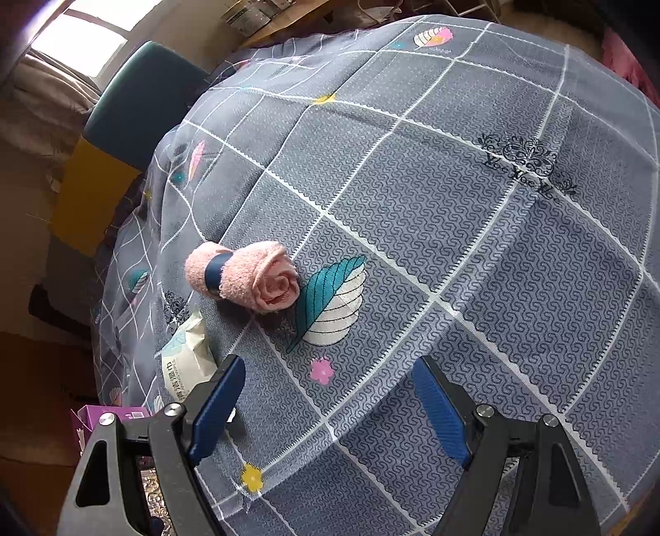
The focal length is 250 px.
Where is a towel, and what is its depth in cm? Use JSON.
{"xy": [248, 276], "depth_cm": 16.3}
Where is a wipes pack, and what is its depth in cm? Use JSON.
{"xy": [184, 359], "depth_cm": 20.3}
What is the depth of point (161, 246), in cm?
34.1
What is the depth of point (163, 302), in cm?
31.5
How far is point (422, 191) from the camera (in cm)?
15.2
